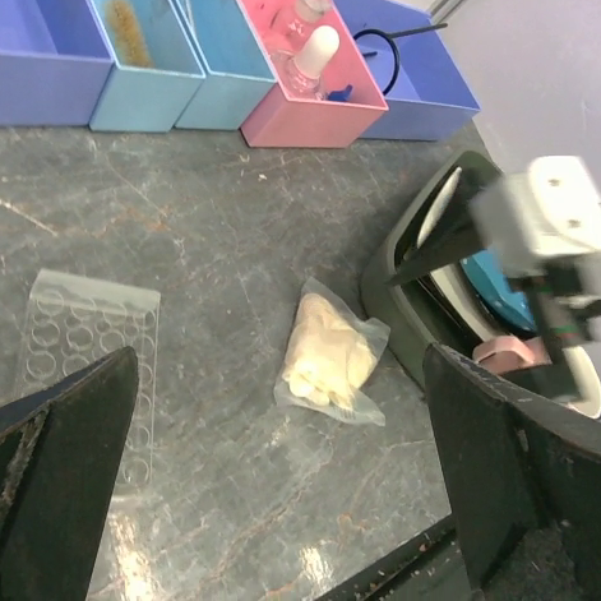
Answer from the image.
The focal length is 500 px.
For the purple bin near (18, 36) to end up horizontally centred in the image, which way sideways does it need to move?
right
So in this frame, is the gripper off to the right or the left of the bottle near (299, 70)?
left
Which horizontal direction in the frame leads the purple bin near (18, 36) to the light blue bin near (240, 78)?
right
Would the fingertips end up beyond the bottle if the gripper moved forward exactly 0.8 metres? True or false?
true
